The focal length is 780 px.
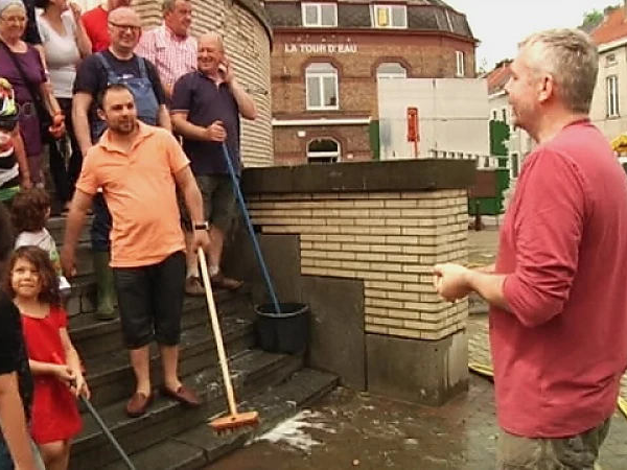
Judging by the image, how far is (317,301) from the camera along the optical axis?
19.1 feet

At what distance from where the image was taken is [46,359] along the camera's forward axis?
10.1ft

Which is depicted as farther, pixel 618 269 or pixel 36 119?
pixel 36 119

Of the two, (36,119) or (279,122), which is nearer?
(36,119)

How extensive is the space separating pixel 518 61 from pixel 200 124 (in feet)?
12.3

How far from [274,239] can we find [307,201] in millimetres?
439

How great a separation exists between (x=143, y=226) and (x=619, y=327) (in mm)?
2689

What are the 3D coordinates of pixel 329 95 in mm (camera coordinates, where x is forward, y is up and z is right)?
(34314, 6127, 711)

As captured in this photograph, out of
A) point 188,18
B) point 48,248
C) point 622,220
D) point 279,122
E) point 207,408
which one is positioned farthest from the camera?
point 279,122

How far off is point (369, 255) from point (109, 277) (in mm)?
1811

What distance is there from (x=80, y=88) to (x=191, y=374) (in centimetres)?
192

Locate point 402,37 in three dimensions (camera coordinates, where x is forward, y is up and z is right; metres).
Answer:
(34.57, 8.76, 3.95)

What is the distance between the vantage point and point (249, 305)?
238 inches

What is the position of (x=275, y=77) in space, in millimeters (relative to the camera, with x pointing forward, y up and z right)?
(33464, 6738, -1634)

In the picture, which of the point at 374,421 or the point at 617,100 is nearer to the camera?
the point at 374,421

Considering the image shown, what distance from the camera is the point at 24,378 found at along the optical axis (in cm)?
254

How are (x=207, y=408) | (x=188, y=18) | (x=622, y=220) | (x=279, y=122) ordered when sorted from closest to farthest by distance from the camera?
(x=622, y=220) < (x=207, y=408) < (x=188, y=18) < (x=279, y=122)

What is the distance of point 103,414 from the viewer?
415cm

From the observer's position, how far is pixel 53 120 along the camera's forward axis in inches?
197

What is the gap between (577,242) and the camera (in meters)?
1.94

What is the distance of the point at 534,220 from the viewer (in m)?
1.95

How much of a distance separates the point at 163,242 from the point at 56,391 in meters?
1.24

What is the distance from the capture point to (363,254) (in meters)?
5.55
